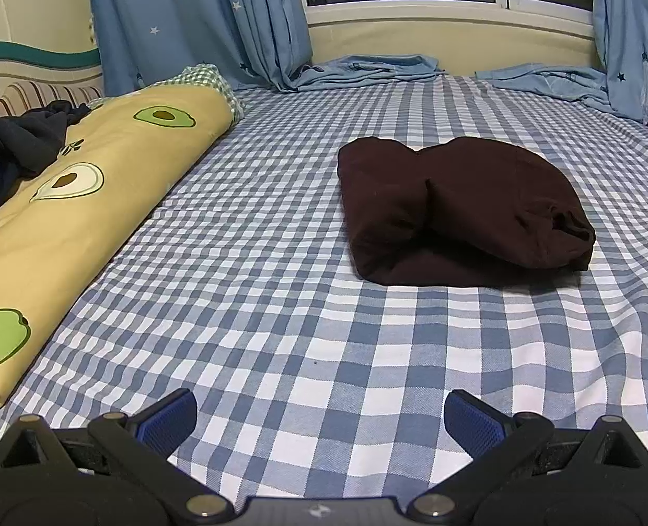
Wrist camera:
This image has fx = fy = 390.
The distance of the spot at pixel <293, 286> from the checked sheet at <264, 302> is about 0.037 m.
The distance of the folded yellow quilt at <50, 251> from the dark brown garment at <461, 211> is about 0.523 m.
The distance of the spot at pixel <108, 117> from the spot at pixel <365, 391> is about 0.833 m.
